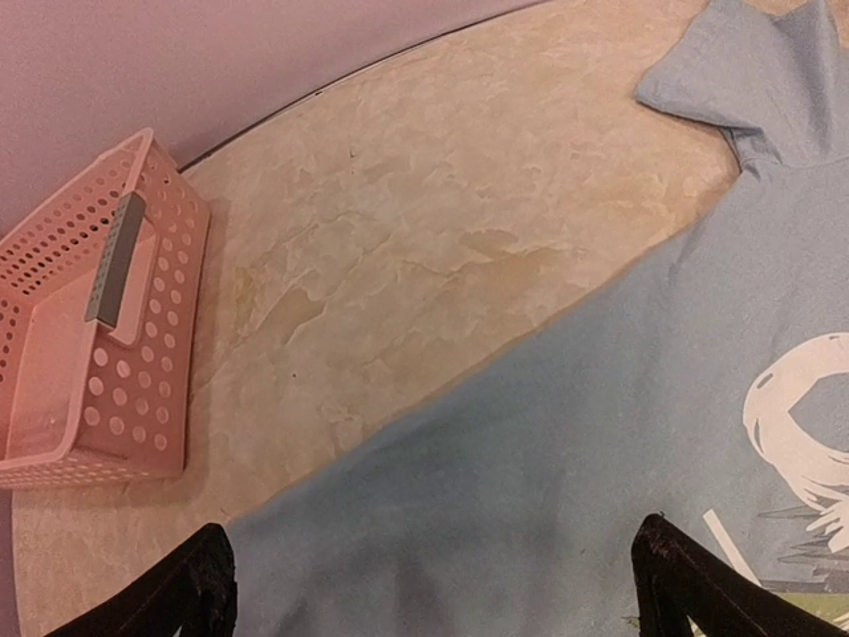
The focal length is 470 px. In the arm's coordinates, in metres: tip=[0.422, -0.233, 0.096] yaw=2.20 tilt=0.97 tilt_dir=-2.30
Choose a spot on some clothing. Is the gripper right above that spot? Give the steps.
Clothing: pixel (487, 514)
Going straight down, the gripper lands at: (496, 546)
Gap right in the image: about -0.003 m
Gap up in the image: about 0.013 m
Image right, in the arm's axes = (cos(yaw), sin(yaw)) = (cos(2.20), sin(2.20)) = (-0.589, 0.808)
Image up, in the arm's axes = (-sin(yaw), cos(yaw)) = (-0.808, -0.589)
Move = gap right * image right + gap up * image up = -0.003 * (-0.589, 0.808) + 0.013 * (-0.808, -0.589) = (-0.009, -0.010) m
New position = tip + move = (0.422, -0.233) + (-0.009, -0.010) = (0.413, -0.243) m
Length of the move = sqrt((-0.009)^2 + (-0.010)^2) = 0.013 m
Lined up (within 0.02 m)? 0.013 < 0.02, so yes
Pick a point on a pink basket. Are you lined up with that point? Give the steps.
Pink basket: pixel (101, 266)
Going straight down, the gripper lands at: (496, 546)
Gap right in the image: about -0.169 m
Gap up in the image: about 0.117 m
Image right, in the arm's axes = (cos(yaw), sin(yaw)) = (cos(2.20), sin(2.20)) = (-0.589, 0.808)
Image up, in the arm's axes = (-sin(yaw), cos(yaw)) = (-0.808, -0.589)
Move = gap right * image right + gap up * image up = -0.169 * (-0.589, 0.808) + 0.117 * (-0.808, -0.589) = (0.005, -0.205) m
New position = tip + move = (0.422, -0.233) + (0.005, -0.205) = (0.427, -0.438) m
Length of the move = sqrt(0.005^2 + (-0.205)^2) = 0.205 m
Lined up (within 0.02 m)? 0.205 >= 0.02, so no
